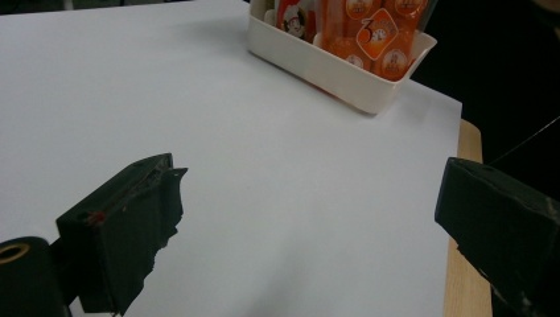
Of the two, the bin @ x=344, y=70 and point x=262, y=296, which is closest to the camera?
point x=262, y=296

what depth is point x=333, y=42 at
13.9 inches

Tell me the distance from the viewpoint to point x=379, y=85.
12.9 inches

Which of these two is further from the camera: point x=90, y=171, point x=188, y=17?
point x=188, y=17

